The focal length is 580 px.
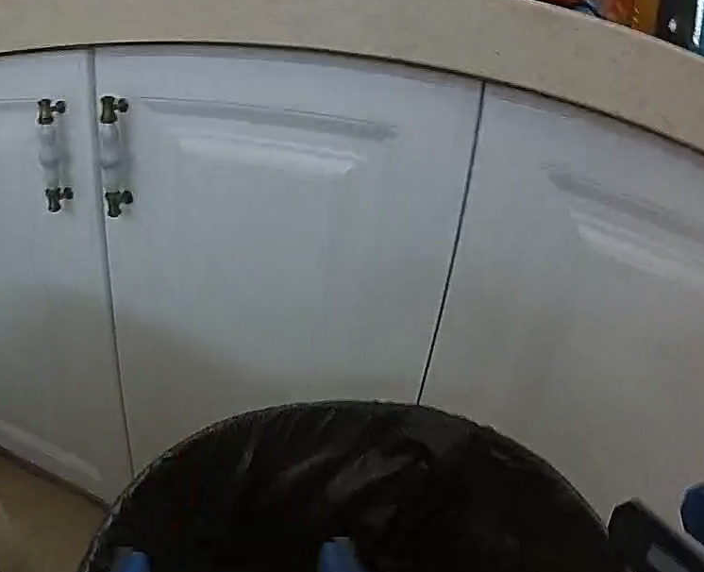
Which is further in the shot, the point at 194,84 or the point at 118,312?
the point at 118,312

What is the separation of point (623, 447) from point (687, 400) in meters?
0.076

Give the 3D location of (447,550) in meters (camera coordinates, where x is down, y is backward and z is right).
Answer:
(0.166, -0.345, 0.068)

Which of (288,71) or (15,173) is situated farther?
(15,173)

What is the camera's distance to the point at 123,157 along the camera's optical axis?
0.512 meters

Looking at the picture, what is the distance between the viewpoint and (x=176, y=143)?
19.39 inches

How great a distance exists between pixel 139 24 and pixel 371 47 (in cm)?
19.4

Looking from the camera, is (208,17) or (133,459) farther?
(133,459)

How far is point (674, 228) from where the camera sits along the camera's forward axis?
0.387 metres

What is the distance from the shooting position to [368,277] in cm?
49.2

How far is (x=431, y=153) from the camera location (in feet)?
1.422

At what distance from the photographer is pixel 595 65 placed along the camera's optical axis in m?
0.343

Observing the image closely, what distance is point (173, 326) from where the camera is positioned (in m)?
0.580

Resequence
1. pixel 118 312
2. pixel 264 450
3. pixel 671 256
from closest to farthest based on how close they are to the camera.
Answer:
pixel 264 450 < pixel 671 256 < pixel 118 312

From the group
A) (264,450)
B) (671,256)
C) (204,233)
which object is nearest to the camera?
(264,450)

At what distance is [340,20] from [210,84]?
132 millimetres

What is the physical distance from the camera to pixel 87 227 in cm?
55.8

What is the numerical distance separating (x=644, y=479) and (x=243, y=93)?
48.0 cm

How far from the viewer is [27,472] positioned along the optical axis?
83.1 cm

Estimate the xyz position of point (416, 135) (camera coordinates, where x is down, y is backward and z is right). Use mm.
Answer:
(-115, -430, 52)

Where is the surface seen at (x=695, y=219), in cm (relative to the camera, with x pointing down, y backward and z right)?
(-6.3, -37.6, 25.6)

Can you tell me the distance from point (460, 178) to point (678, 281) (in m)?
0.186

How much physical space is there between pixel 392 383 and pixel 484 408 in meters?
0.088
